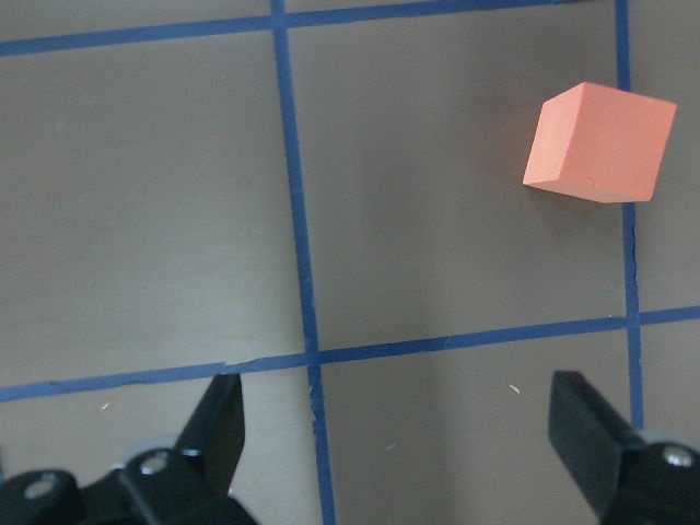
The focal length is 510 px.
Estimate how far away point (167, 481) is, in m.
0.094
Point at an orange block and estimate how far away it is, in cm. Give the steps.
Position in the image: (602, 136)
Opposite edges: (537, 129), (661, 159)
Apparent size = √((661 - 537)² + (159 - 129)²) = 128 px
True size ≈ 8.1 cm
Depth = focal length × true size / apparent size = 510 × 8.1 / 128 = 32.3 cm
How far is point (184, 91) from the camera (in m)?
0.358
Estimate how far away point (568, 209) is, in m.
0.377
